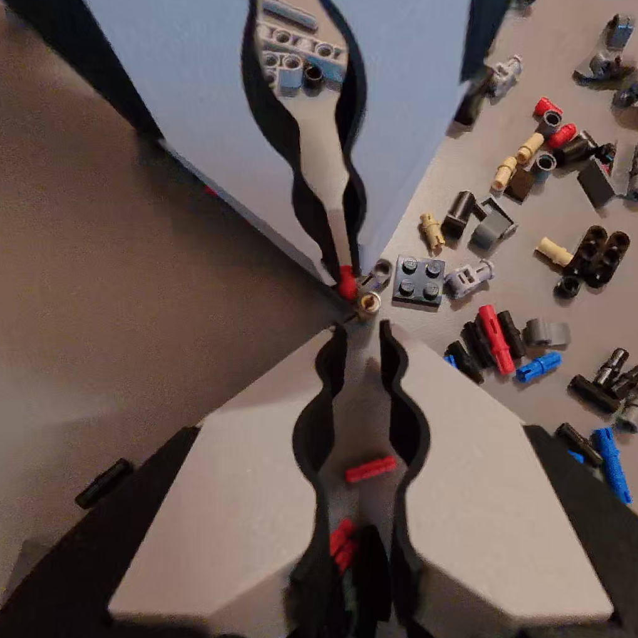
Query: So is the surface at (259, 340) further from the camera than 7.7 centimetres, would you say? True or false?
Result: True
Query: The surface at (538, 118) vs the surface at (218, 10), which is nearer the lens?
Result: The surface at (218, 10)
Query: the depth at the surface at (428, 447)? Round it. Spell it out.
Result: Nine centimetres
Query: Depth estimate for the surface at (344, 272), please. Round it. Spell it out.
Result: Fifteen centimetres
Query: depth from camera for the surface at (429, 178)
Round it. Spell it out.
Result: Nineteen centimetres
